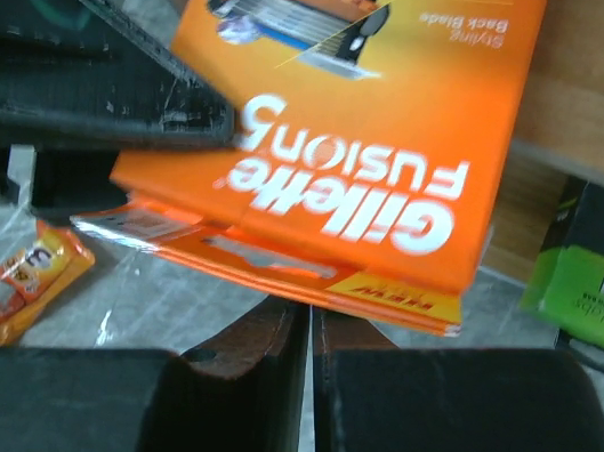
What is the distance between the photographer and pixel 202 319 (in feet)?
1.325

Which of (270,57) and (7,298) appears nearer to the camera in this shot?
(270,57)

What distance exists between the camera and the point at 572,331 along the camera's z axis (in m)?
0.291

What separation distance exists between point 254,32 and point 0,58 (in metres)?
0.064

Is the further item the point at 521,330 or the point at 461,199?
the point at 521,330

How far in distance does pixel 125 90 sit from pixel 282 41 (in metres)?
0.044

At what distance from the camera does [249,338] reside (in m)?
0.085

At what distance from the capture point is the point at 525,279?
0.343m

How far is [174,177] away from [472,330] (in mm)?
303

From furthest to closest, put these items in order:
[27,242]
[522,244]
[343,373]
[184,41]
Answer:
[27,242]
[522,244]
[184,41]
[343,373]

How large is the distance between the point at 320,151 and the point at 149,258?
34.4 cm

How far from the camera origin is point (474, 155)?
4.29 inches

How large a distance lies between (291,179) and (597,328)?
0.859 ft

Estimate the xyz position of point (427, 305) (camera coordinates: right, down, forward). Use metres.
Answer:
(0.029, 0.018, 0.101)

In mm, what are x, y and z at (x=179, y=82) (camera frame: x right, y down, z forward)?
(-32, -38, 118)

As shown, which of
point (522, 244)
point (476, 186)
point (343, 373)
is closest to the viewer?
point (343, 373)

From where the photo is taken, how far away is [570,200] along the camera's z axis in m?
0.314

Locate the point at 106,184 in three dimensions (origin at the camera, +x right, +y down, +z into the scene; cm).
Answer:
(-7.1, -1.5, 16.6)

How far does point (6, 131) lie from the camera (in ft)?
0.360

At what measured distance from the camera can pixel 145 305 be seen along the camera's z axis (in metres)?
0.417

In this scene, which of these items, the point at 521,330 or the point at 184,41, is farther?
the point at 521,330

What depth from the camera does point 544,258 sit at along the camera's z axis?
1.041 ft
